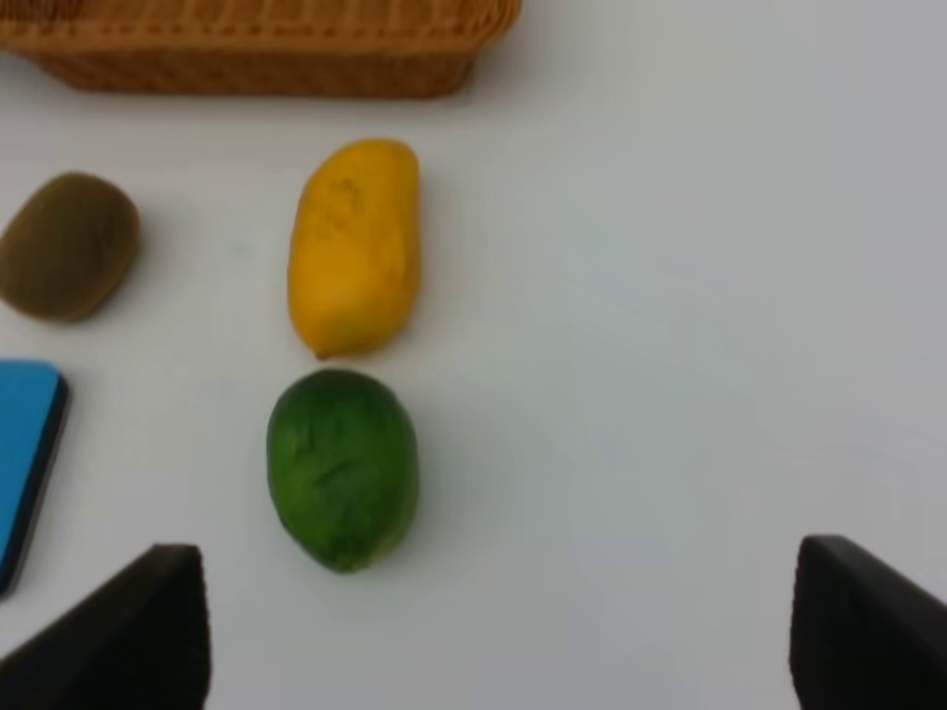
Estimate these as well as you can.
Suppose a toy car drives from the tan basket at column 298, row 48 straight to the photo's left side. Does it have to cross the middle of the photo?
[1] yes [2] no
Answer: [2]
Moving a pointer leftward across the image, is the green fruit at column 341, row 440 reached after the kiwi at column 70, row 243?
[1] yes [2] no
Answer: [2]
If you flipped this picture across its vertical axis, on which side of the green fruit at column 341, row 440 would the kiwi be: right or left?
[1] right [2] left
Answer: [1]
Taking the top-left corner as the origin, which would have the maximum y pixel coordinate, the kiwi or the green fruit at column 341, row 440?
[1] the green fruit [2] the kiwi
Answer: [1]
